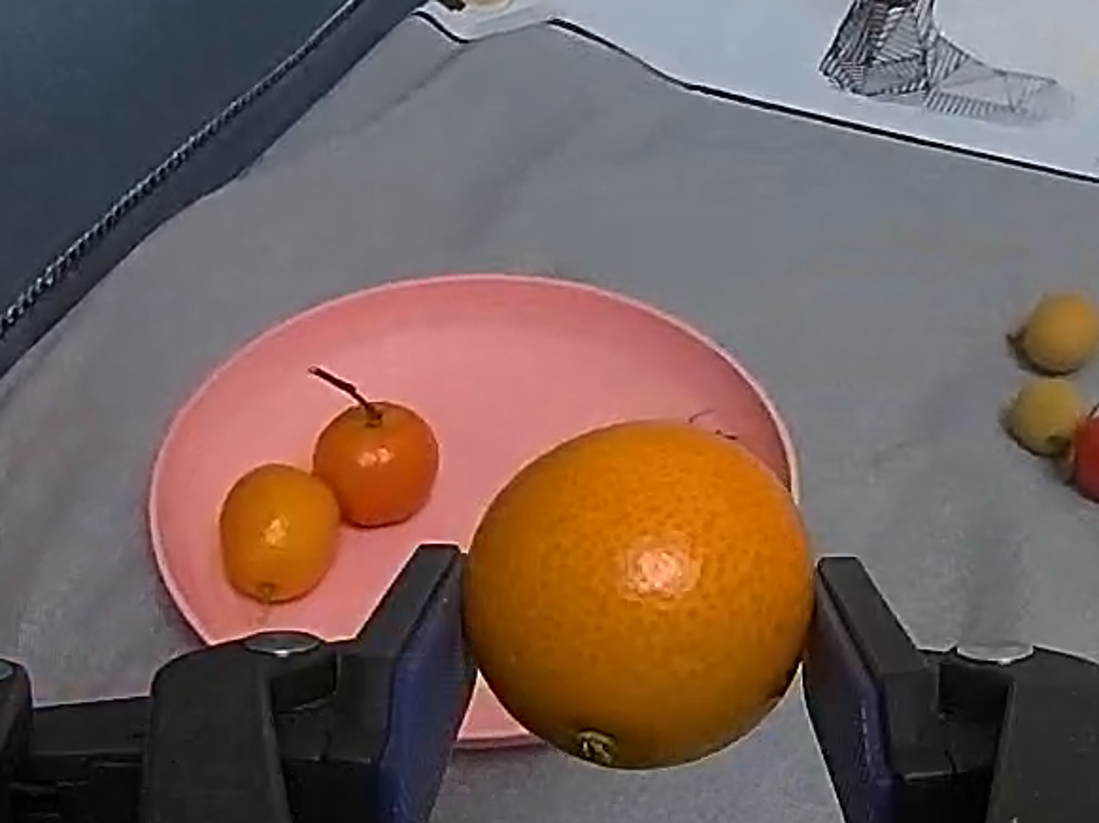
(1) If this photo were rotated 90 degrees counterclockwise, would the yellow fruit near (1058, 331) be below or above the orange near (639, 578)?
Solution: Above.
(2) If the camera focused exactly on the orange near (639, 578), would the yellow fruit near (1058, 331) be blurred because it lies in front of the focus or behind the focus?
Solution: Behind the focus.
(3) Sweeping your eyes across this photo in one direction, from which side, right or left, should you start so that the orange near (639, 578) is seen before the yellow fruit near (1058, 331)?
Solution: Left.
(4) If a sonar at the camera pinged, whose echo would come back last, the orange near (639, 578) or the yellow fruit near (1058, 331)?
Solution: The yellow fruit.
